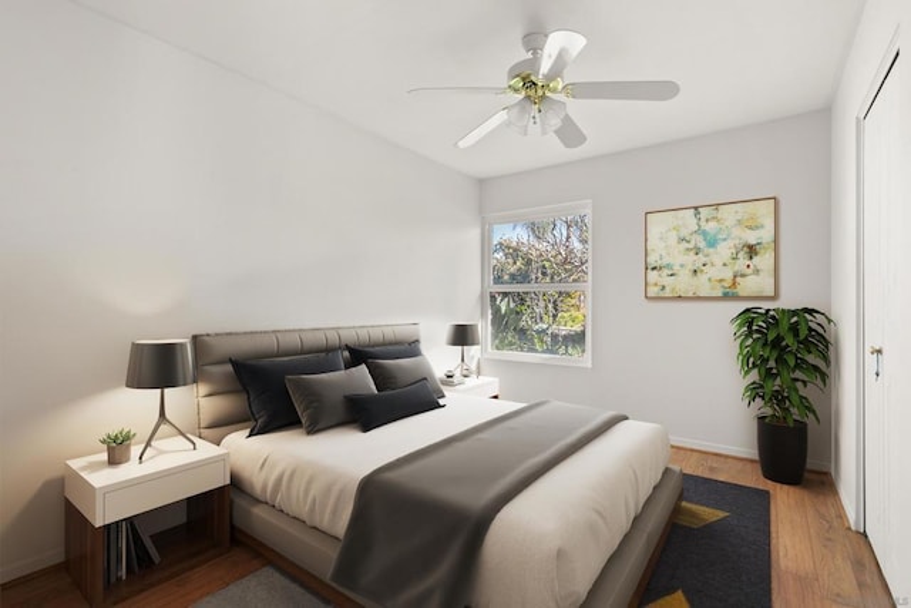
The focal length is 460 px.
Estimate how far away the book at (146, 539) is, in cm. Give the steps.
Edge pixels: (131, 518), (154, 565)
True size: about 25.6 cm
Size in pixels = sqrt((154 - 131)^2 + (565 - 518)^2) = 52 px
Distance from the camera = focal length * true size / size in pixels = 460 * 25.6 / 52 = 226.5 cm
